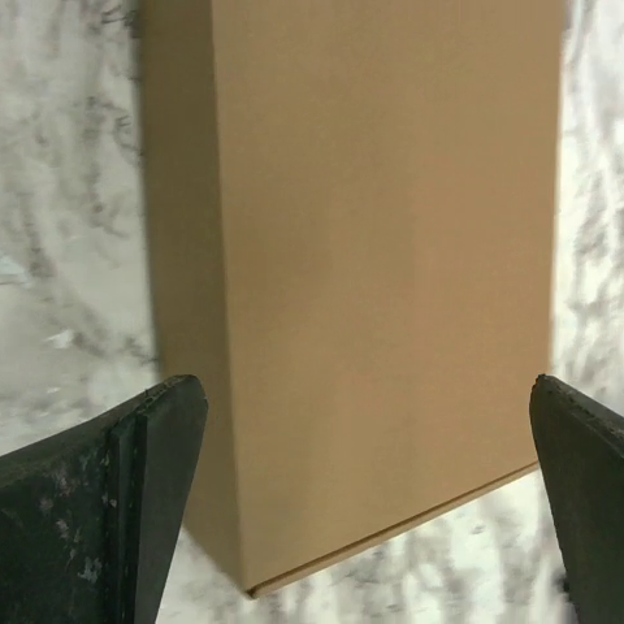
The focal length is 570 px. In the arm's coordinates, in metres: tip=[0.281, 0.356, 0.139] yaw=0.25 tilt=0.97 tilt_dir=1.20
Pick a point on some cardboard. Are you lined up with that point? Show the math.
Cardboard: pixel (349, 120)
Spot straight below the gripper: (257, 353)
Error right in the picture ≈ 0.041 m
Error up in the picture ≈ 0.083 m
Picture right, in the arm's axes = (cos(yaw), sin(yaw)) = (cos(0.25), sin(0.25)) = (0.969, 0.247)
Picture up, in the arm's axes = (-sin(yaw), cos(yaw)) = (-0.247, 0.969)
Move = error right · picture right + error up · picture up = 0.041 · (0.969, 0.247) + 0.083 · (-0.247, 0.969) = (0.019, 0.091) m
New position = tip + move = (0.281, 0.356) + (0.019, 0.091) = (0.300, 0.447) m
Length of the move = √(0.019² + 0.091²) = 0.093 m
Lined up (within 0.02 m)? 0.093 ≥ 0.02, so no
